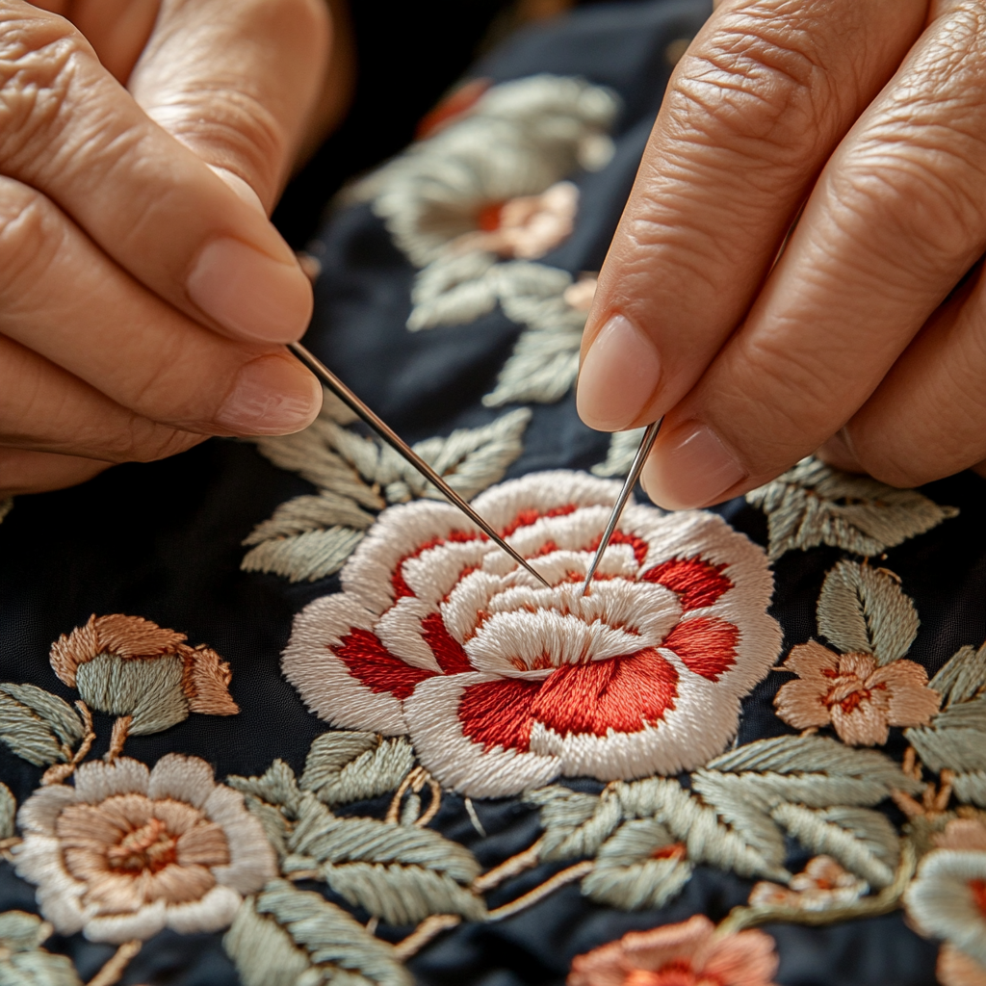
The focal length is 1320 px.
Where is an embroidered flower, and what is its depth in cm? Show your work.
Position in the image: (536, 641)
Endpoints: (288, 645), (777, 629)
Size in the image = √((777 − 288)² + (645 − 629)²) = 489 px
Physical size ≈ 5.9 cm
Depth = focal length × physical size / size in the image = 1320 × 5.9 / 489 = 15.9 cm
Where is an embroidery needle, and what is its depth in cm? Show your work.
Position in the image: (404, 451)
Endpoints: (292, 342), (550, 586)
Size in the image = √((550 − 292)² + (586 − 342)²) = 355 px
Physical size ≈ 4.4 cm
Depth = focal length × physical size / size in the image = 1320 × 4.4 / 355 = 16.4 cm
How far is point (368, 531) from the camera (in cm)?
16.9
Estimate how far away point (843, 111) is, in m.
0.155
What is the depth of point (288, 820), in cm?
14.4
